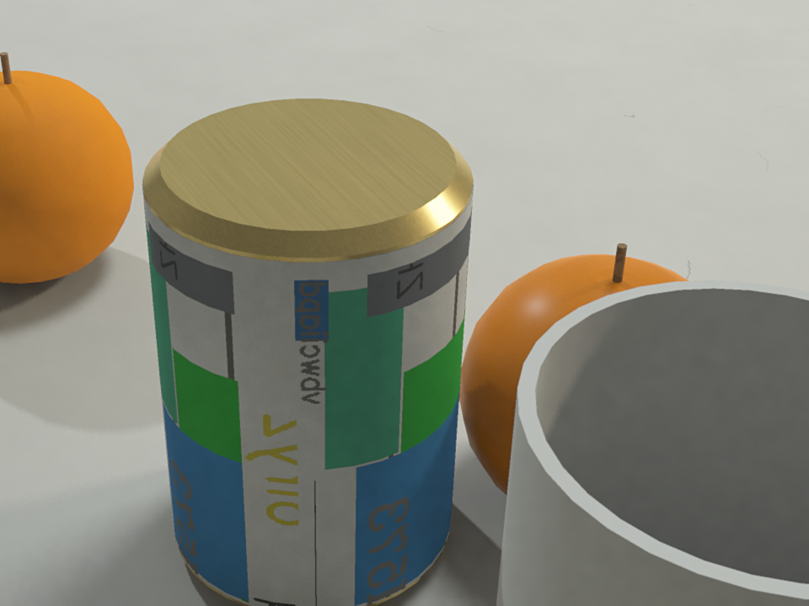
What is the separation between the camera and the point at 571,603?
0.20 m

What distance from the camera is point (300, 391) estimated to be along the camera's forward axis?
273 mm

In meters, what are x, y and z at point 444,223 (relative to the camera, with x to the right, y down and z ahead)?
(0.008, -0.017, 0.269)

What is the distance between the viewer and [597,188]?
1.691 feet

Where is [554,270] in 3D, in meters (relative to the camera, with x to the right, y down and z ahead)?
(0.039, -0.008, 0.330)

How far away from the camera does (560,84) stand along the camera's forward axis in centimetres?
60.4

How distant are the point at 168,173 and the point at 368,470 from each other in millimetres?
80

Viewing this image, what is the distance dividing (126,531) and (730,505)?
0.16m

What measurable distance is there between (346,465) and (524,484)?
3.30 inches

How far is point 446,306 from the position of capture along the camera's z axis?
11.10 inches

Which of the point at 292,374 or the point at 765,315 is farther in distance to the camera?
the point at 292,374

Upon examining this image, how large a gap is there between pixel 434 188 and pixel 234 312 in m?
0.05

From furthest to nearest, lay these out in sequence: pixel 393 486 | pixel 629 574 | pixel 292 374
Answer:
pixel 393 486 → pixel 292 374 → pixel 629 574

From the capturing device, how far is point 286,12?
676 millimetres

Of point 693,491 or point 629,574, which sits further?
point 693,491

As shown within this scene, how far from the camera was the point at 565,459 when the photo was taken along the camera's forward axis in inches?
10.00

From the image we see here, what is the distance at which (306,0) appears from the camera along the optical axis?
0.69 meters

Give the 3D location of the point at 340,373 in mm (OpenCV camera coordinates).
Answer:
(-14, 15, 272)

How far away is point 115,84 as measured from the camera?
588 millimetres

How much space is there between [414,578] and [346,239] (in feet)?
0.34

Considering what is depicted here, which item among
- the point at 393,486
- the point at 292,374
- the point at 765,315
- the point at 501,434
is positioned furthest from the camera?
the point at 501,434

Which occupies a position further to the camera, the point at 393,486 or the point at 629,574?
the point at 393,486

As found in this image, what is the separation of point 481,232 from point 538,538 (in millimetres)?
283
